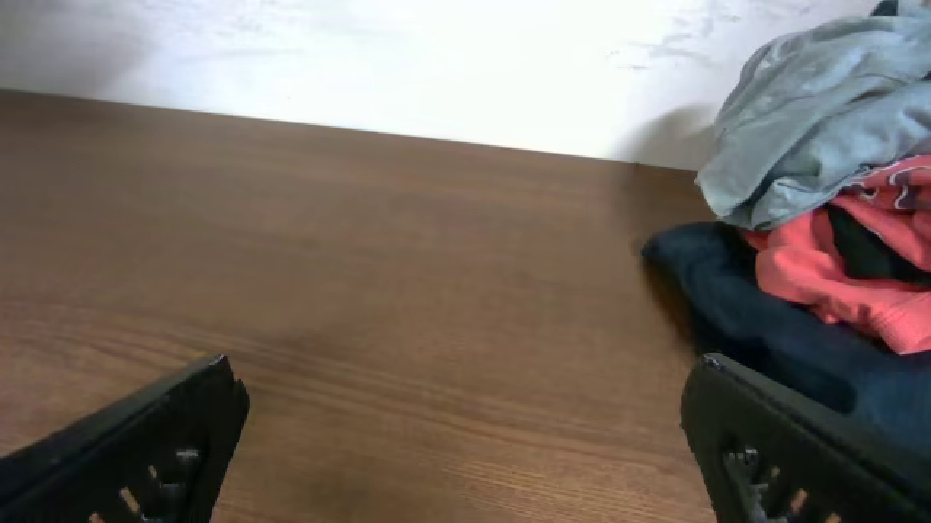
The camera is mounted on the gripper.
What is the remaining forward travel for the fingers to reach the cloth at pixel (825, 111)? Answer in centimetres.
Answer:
That'd be 23.7 centimetres.
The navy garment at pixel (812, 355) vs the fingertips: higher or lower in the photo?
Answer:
The navy garment at pixel (812, 355) is higher in the photo.
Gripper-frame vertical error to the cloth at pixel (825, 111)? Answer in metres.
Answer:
Move the gripper 0.034 metres up.
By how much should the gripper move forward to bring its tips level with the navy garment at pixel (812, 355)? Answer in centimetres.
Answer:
Approx. 14.4 centimetres.
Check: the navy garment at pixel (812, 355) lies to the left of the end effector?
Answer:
no
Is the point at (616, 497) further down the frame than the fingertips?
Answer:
Yes.
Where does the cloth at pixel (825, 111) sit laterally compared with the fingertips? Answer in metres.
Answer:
0.228 metres right, roughly.
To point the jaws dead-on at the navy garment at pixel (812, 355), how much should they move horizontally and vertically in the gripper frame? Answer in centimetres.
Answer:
You'd move 19.4 centimetres right and 8.5 centimetres down.
